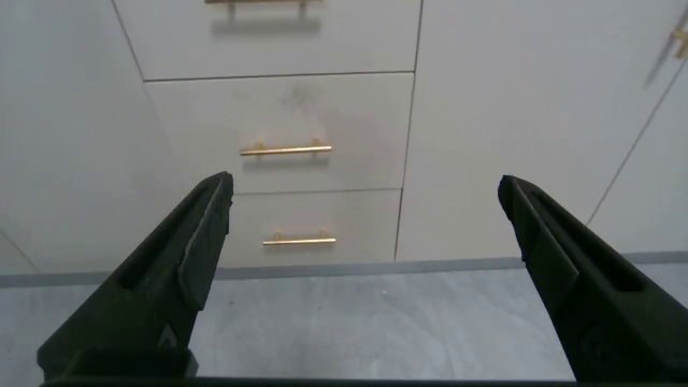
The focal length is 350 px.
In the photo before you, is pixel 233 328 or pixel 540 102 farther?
pixel 233 328

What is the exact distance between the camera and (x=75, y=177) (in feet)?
2.19

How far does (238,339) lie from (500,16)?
0.78m

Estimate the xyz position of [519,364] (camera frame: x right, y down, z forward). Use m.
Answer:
(0.367, 0.357, 0.725)

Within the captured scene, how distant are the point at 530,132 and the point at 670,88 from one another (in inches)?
8.67

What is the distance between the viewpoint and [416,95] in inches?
22.74

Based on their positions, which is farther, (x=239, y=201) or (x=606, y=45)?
(x=239, y=201)

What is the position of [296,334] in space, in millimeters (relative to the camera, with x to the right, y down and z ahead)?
(-102, 313, 774)

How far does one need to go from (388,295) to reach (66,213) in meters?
0.72

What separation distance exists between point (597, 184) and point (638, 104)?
0.19 metres

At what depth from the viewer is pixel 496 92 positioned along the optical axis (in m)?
0.58

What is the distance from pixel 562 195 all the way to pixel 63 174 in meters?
1.00

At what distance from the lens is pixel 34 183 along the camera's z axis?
2.217ft

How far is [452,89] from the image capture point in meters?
0.57

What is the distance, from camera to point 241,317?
31.70 inches

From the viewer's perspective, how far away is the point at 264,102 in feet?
1.88

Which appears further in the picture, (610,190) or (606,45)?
(610,190)

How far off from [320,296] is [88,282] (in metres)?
0.59

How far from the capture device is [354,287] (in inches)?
33.42

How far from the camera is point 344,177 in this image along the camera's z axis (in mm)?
689

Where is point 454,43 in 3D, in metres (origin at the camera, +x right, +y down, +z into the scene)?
(0.167, -0.224, 0.526)
